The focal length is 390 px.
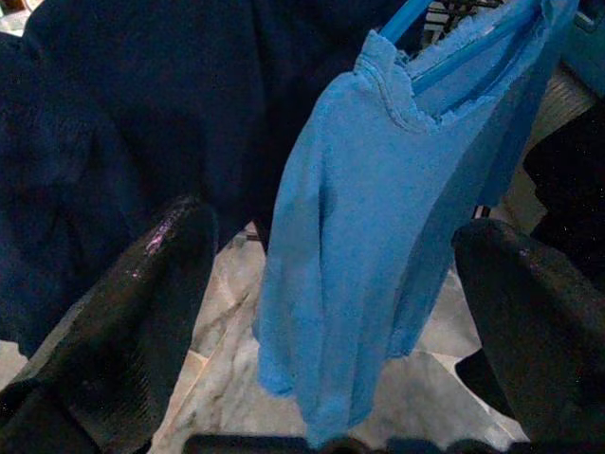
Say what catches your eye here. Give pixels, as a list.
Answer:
- shirt (378, 237)

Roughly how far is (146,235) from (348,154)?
0.16m

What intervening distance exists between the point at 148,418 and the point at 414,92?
0.748ft

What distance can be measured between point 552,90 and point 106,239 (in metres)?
0.39

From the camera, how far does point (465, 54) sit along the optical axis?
0.814ft

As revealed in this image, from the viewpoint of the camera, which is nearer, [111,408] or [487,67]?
[111,408]

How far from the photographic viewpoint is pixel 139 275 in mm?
67

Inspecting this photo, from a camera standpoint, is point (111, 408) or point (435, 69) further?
point (435, 69)

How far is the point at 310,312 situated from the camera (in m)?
0.27

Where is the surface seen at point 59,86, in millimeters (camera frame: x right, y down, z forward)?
(-109, -63, 172)

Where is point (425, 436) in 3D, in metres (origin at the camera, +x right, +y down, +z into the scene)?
(0.227, 0.387, 0.714)

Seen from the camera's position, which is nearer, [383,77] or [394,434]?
[383,77]

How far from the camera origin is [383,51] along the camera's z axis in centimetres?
19.2

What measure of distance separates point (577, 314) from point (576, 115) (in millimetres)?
350

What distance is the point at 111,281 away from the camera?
6.6 cm

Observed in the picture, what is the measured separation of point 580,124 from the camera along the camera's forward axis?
12.50 inches

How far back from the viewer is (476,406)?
2.484 feet

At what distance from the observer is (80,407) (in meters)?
0.06
